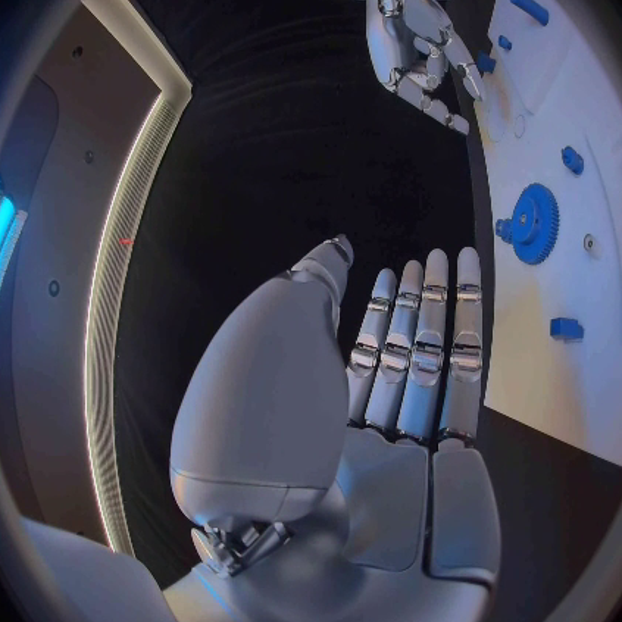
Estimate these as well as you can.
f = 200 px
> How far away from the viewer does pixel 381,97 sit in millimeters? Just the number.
595
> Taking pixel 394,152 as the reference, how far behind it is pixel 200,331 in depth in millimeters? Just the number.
123
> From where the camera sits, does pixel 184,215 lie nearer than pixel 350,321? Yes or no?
no
